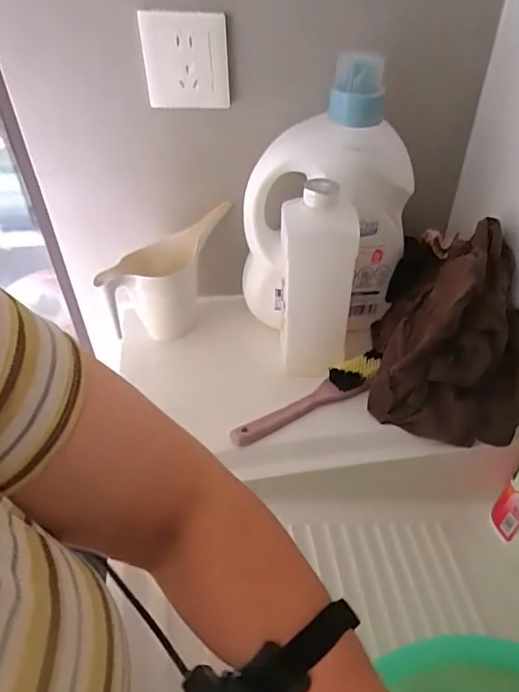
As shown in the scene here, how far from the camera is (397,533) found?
58.8cm

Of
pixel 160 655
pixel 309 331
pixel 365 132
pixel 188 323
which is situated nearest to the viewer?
pixel 160 655

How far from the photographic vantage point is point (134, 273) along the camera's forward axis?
2.082 feet

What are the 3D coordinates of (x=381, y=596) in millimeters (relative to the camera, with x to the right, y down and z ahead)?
(138, 283, 551)

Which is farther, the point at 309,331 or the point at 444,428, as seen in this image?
the point at 309,331

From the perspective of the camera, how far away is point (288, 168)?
60.2 cm

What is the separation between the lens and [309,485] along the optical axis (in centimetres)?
57.2

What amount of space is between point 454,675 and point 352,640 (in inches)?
6.30

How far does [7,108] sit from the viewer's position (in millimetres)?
631

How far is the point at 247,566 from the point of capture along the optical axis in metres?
0.318

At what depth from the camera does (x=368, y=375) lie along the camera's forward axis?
2.101 ft

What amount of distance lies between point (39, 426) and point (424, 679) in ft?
1.226

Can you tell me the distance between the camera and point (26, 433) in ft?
0.817

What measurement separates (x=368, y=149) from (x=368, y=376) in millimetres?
250

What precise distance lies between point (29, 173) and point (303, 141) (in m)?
0.328

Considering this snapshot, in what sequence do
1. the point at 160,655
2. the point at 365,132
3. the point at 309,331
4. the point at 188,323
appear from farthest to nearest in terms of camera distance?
the point at 188,323, the point at 309,331, the point at 365,132, the point at 160,655

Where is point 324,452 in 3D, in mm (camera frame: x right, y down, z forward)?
(75, 123, 583)

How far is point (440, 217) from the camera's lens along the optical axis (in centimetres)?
83.7

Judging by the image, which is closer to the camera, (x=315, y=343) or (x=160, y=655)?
(x=160, y=655)

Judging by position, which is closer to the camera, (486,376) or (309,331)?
(486,376)

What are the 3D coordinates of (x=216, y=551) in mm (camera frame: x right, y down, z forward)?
(-26, 130, 321)

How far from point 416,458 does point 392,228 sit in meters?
0.272

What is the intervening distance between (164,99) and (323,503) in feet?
1.567
